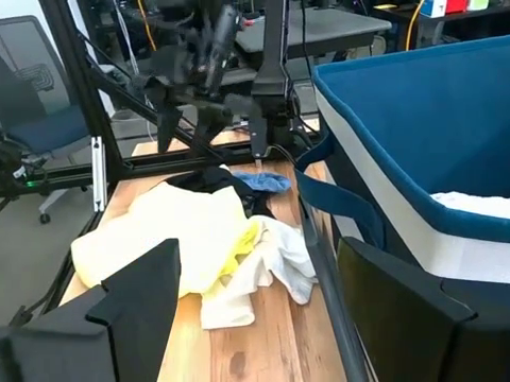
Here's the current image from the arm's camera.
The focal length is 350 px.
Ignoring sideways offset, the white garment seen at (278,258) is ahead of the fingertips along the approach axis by 289 millimeters.
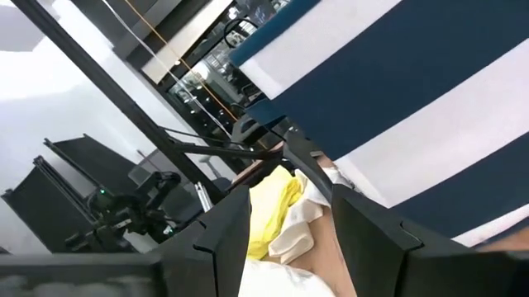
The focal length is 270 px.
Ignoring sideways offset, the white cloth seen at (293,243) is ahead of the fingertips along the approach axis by 231 millimeters.
